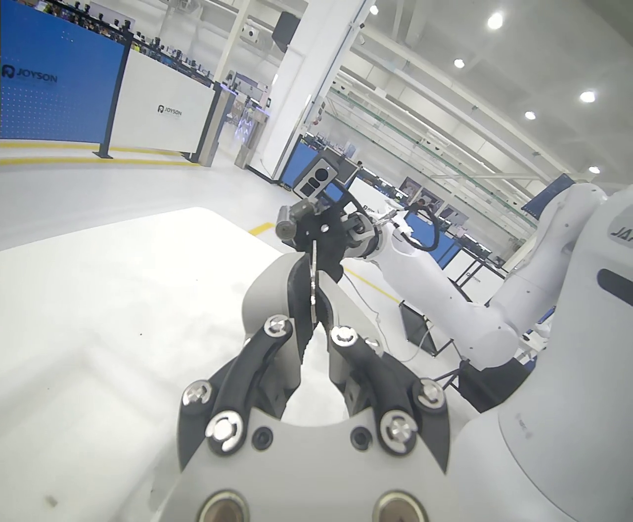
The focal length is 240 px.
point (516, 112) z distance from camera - 3.88m
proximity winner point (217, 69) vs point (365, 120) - point (217, 69)
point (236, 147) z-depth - 4.28m
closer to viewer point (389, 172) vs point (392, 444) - point (392, 444)
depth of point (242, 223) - 2.66m
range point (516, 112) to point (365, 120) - 2.97m
